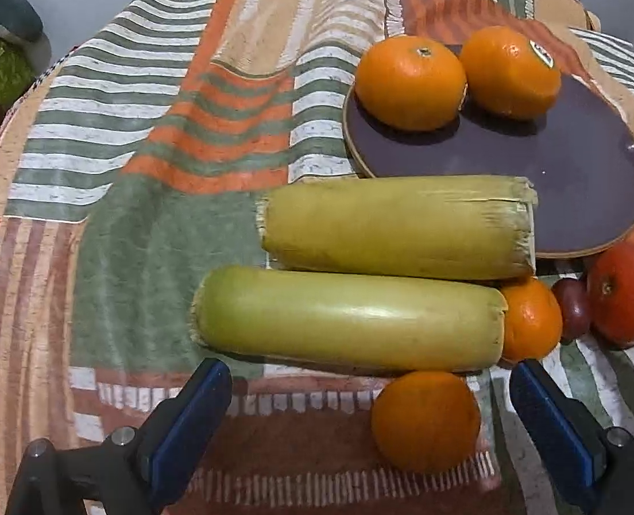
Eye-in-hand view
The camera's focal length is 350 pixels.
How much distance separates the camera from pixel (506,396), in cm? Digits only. 11.4
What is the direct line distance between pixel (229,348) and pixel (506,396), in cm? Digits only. 10.7
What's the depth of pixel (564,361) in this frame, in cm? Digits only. 11.6
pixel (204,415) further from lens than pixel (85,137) no
